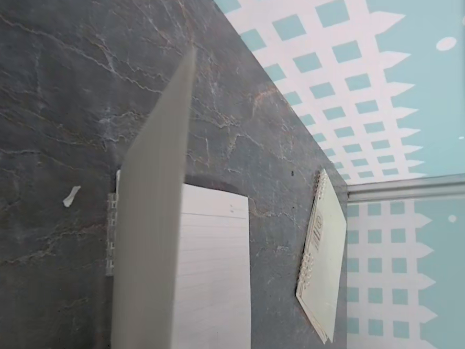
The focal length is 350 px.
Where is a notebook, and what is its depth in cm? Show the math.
Location: (317, 293)
Endpoints: (313, 327), (331, 183)
Apparent size = √((331 - 313)² + (327 - 183)²) = 145 px
Real size ≈ 22.5 cm
Depth = focal length · real size / apparent size = 350 · 22.5 / 145 = 54.3 cm
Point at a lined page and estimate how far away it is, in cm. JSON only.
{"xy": [212, 315], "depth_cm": 29.2}
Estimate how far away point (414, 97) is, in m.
0.50
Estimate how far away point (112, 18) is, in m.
0.22
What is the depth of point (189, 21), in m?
0.29
